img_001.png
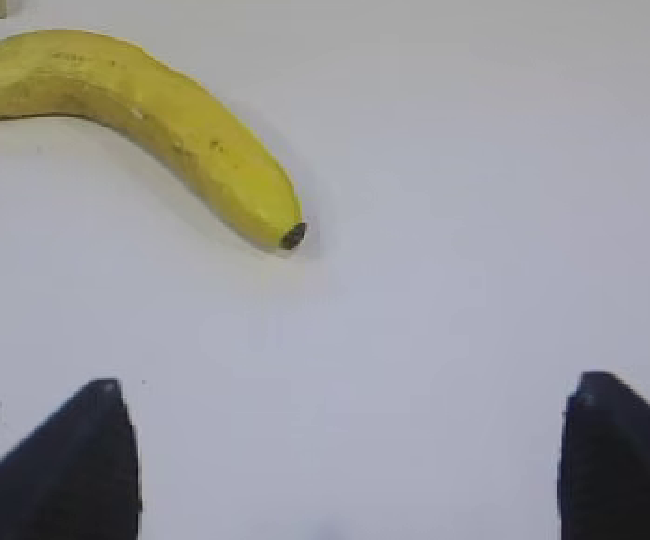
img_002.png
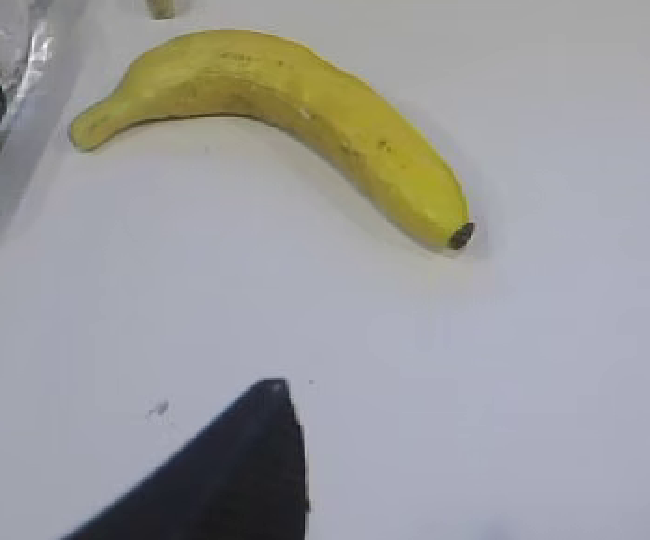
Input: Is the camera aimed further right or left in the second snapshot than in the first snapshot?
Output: left
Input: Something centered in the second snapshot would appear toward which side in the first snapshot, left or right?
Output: left
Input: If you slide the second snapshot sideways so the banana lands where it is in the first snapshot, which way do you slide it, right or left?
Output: left
